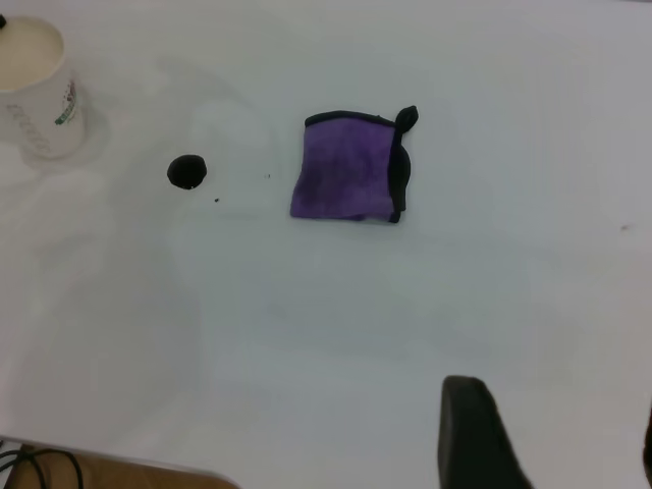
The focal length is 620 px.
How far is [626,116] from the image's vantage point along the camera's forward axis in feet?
2.03

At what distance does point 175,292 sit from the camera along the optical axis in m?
0.54

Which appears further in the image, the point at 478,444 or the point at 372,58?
the point at 372,58

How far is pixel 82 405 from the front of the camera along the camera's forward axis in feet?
1.62

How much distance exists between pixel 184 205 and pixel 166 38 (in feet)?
0.78

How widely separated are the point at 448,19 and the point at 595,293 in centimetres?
35.9

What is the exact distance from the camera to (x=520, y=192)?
1.896 ft

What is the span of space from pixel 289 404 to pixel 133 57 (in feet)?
1.44

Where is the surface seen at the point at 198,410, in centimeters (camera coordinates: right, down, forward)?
(-9.6, 12.6, 48.7)

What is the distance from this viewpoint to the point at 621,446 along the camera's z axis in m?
0.46

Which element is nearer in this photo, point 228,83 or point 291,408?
point 291,408

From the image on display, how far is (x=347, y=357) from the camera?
19.80 inches

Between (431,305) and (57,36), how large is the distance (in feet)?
1.31

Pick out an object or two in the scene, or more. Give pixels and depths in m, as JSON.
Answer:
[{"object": "stain", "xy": [186, 171], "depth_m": 0.610}, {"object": "rag", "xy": [346, 182], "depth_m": 0.578}, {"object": "cup", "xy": [37, 96], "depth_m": 0.536}]

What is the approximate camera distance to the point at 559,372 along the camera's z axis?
0.49m

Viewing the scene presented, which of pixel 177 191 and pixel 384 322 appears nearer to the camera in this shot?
pixel 384 322

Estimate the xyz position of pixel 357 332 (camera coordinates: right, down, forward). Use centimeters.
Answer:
(3.0, 6.9, 51.4)

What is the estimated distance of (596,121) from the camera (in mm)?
616
